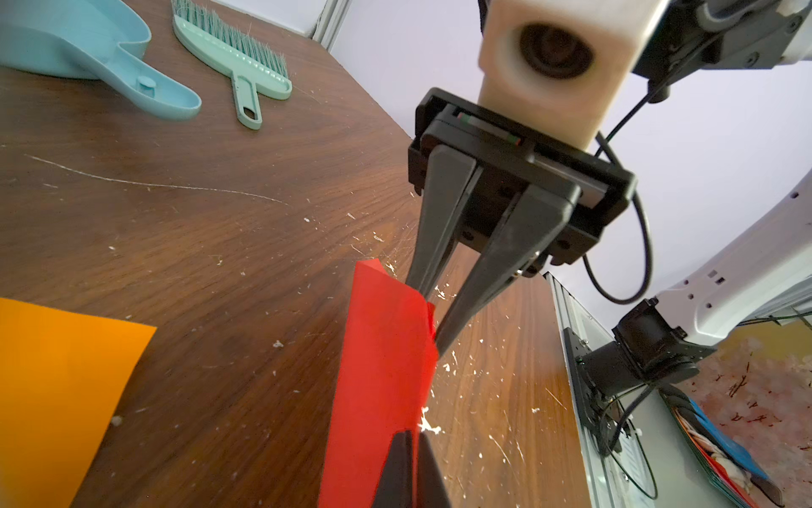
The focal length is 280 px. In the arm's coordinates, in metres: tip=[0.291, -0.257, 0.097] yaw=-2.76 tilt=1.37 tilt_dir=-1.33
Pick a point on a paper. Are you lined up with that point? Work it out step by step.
Paper: pixel (69, 357)
Where the gripper would land if lowered straight down: (314, 498)
Error right in the picture ≈ -0.115 m
Error up in the picture ≈ 0.030 m
Picture right, in the arm's axes = (cos(yaw), sin(yaw)) = (cos(-2.76), sin(-2.76)) = (-0.928, -0.372)
Picture up, in the arm's axes = (-sin(yaw), cos(yaw)) = (0.372, -0.928)
Move = error right · picture right + error up · picture up = -0.115 · (-0.928, -0.372) + 0.030 · (0.372, -0.928) = (0.118, 0.015) m
Target = tip + move = (0.291, -0.257) + (0.118, 0.015) = (0.409, -0.242) m
Length of the move = √(0.118² + 0.015²) = 0.119 m
Lined up (within 0.02 m)? 0.119 ≥ 0.02, so no
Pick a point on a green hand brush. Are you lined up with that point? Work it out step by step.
Green hand brush: pixel (241, 57)
Where the gripper would land if lowered straight down: (314, 498)
Error right in the picture ≈ -0.193 m
Error up in the picture ≈ 0.361 m
Picture right, in the arm's axes = (cos(yaw), sin(yaw)) = (cos(-2.76), sin(-2.76)) = (-0.928, -0.372)
Picture up, in the arm's axes = (-sin(yaw), cos(yaw)) = (0.372, -0.928)
Move = error right · picture right + error up · picture up = -0.193 · (-0.928, -0.372) + 0.361 · (0.372, -0.928) = (0.313, -0.263) m
Target = tip + move = (0.291, -0.257) + (0.313, -0.263) = (0.604, -0.520) m
Length of the move = √(0.313² + (-0.263)²) = 0.409 m
Lined up (within 0.02 m)? 0.409 ≥ 0.02, so no
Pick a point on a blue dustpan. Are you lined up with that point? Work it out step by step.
Blue dustpan: pixel (86, 39)
Where the gripper would land if lowered straight down: (314, 498)
Error right in the picture ≈ -0.246 m
Error up in the picture ≈ 0.232 m
Picture right, in the arm's axes = (cos(yaw), sin(yaw)) = (cos(-2.76), sin(-2.76)) = (-0.928, -0.372)
Picture up, in the arm's axes = (-sin(yaw), cos(yaw)) = (0.372, -0.928)
Move = error right · picture right + error up · picture up = -0.246 · (-0.928, -0.372) + 0.232 · (0.372, -0.928) = (0.315, -0.124) m
Target = tip + move = (0.291, -0.257) + (0.315, -0.124) = (0.606, -0.381) m
Length of the move = √(0.315² + (-0.124)²) = 0.339 m
Lined up (within 0.02 m)? 0.339 ≥ 0.02, so no
